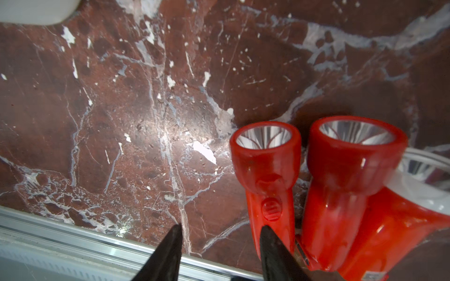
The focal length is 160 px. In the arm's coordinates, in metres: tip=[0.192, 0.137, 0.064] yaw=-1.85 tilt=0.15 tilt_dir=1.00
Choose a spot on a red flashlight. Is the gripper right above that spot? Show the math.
Red flashlight: at (357, 146)
Where the gripper would land: (229, 171)
Gap right in the picture ≈ 0.070 m
Gap up in the picture ≈ 0.049 m
Picture right, in the arm's axes = (cos(yaw), sin(yaw)) = (cos(-1.85), sin(-1.85)) = (-0.276, -0.961)
Picture up, in the arm's axes = (-sin(yaw), cos(yaw)) = (0.961, -0.276)
Move = gap right × picture right + gap up × picture up = 0.070 × (-0.276, -0.961) + 0.049 × (0.961, -0.276) = (0.028, -0.081) m
Goal = tip + move = (0.192, 0.137) + (0.028, -0.081) = (0.220, 0.056) m
Distance to move = √(0.028² + (-0.081)²) = 0.086 m
Lined up (within 0.02 m)? 0.086 ≥ 0.02, so no
